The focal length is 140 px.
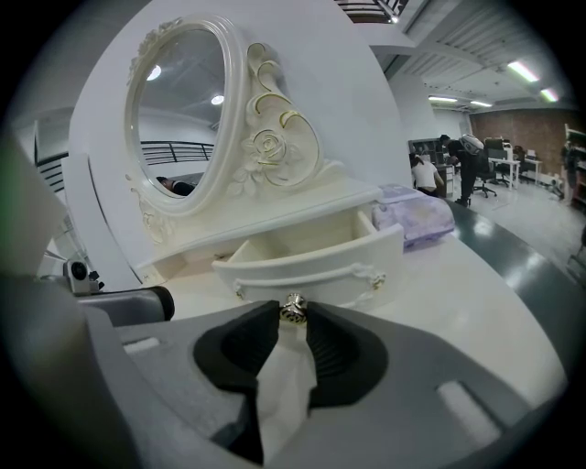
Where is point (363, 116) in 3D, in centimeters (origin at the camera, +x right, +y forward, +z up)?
(13.7, 20.3, 23.1)

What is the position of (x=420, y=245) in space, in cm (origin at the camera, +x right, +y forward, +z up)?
(17.0, 14.6, -1.4)

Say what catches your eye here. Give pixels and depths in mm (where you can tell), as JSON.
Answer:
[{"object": "oval mirror", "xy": [179, 120]}, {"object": "purple pack", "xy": [417, 215], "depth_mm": 135}, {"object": "small drawer", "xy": [311, 261], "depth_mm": 103}]

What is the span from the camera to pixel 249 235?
170mm

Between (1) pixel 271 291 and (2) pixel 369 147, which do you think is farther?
(2) pixel 369 147

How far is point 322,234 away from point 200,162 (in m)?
6.870

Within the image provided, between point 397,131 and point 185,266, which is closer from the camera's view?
point 397,131

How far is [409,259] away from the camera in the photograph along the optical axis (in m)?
0.146

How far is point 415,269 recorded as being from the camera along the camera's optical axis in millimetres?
132

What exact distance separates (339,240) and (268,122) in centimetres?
24.2

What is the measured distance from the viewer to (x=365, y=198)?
0.127 metres

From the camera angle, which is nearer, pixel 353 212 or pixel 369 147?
pixel 353 212

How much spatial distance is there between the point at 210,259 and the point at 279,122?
0.385 m

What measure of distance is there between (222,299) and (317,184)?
27.0 cm

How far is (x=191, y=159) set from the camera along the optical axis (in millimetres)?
4538

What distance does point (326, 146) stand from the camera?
23.0 cm

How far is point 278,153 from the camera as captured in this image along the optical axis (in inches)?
8.58

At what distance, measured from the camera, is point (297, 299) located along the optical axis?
0.106 metres
